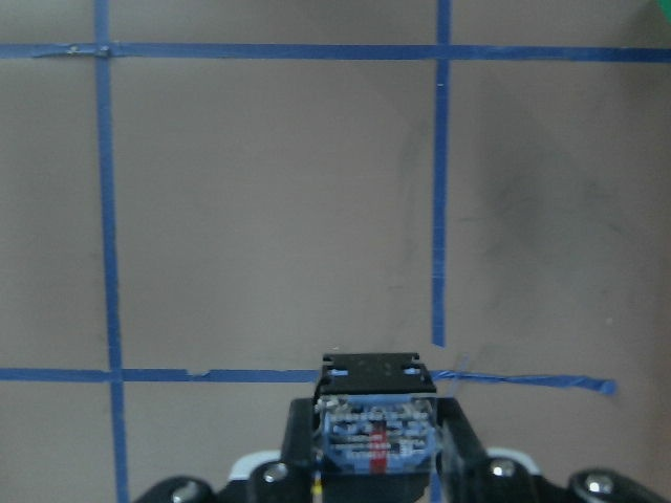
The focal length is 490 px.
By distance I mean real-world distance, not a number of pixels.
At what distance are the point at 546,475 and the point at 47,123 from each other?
0.456 m

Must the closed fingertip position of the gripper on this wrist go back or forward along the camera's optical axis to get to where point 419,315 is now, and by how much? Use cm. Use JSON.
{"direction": "forward", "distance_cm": 20.2}

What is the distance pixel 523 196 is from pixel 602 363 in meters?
0.141

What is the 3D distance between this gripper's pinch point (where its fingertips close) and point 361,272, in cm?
20.3

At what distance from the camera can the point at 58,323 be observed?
0.363 metres

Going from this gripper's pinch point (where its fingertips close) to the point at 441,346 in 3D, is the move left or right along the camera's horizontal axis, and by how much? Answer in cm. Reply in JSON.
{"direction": "right", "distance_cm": 6.7}

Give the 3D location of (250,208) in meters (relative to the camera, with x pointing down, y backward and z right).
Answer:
(-0.033, -0.354, -0.063)

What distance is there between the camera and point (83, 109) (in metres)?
0.347

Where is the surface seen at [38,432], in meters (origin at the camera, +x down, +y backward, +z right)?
(0.138, -0.372, -0.229)

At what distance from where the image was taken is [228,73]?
344 mm

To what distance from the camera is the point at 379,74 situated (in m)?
0.344

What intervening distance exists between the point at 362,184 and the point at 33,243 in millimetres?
246

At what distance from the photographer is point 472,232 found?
35.6 centimetres

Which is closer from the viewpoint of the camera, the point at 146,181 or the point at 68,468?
the point at 146,181

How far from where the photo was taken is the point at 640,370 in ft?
1.204

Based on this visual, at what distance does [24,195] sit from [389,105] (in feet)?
0.894

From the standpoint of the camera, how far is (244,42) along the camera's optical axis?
1.121 feet

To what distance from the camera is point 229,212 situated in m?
0.354

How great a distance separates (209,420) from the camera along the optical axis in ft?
1.218

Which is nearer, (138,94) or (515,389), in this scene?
(138,94)

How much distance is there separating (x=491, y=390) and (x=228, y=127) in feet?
0.904

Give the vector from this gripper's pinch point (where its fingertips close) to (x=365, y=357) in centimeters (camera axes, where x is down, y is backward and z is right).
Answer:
(-2.3, -0.3, -0.3)

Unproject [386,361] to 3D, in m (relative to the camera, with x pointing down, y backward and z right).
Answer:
(0.036, -0.161, 0.016)

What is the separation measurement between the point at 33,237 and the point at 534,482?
14.54 inches
